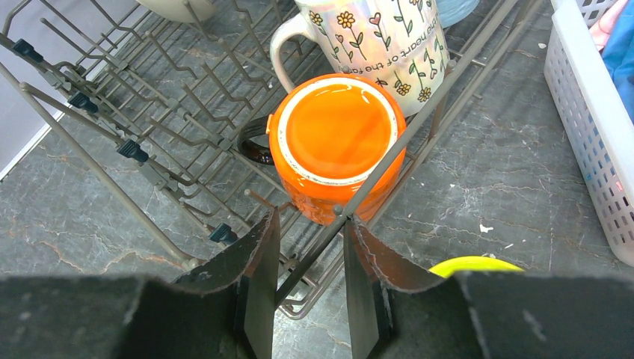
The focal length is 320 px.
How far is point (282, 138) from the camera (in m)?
0.192
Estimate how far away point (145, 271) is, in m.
0.327
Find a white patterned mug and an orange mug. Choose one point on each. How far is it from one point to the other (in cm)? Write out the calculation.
White patterned mug: at (379, 37), depth ≈ 20.8 cm
Orange mug: at (336, 126), depth ≈ 19.7 cm
Difference across the image ≈ 6.7 cm
Depth difference = 20.8 − 19.7 = 1.1 cm
Straight-line distance = √(difference across the image² + depth difference²) = √(6.7² + 1.1²) = 6.8 cm
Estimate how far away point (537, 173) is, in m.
0.284
